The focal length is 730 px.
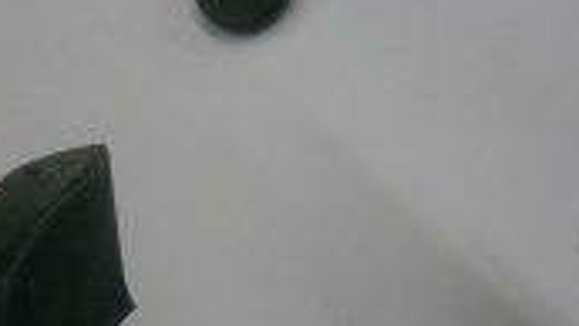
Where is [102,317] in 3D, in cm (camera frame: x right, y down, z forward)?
(-2.4, 2.0, 9.5)

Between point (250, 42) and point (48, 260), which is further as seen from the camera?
point (250, 42)

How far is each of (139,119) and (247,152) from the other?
30 mm

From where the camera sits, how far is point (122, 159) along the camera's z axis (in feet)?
0.581

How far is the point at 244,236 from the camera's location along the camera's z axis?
15.9 centimetres

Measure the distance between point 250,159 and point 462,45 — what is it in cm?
5.6

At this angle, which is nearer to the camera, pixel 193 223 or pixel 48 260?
pixel 48 260

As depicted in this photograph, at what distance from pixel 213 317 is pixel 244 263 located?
0.013 m

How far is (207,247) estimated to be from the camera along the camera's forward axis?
0.160 meters

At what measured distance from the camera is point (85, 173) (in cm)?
9.2

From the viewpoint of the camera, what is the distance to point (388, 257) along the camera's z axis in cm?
14.9

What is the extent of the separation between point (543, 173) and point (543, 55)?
31 mm

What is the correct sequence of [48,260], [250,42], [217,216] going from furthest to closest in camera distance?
[250,42], [217,216], [48,260]

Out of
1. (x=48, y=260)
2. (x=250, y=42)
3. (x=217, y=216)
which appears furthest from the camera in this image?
(x=250, y=42)

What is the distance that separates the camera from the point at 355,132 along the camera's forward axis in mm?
166

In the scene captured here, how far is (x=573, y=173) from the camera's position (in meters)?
0.147

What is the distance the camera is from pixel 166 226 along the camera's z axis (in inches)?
6.48

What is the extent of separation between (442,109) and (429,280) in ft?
0.134

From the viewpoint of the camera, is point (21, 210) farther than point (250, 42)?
No

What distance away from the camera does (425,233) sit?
0.149m

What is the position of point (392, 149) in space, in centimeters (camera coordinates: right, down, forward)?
(2.3, -0.3, 16.1)

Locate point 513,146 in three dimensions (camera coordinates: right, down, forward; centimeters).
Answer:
(4.8, -0.4, 15.4)

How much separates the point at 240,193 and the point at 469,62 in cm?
6.0
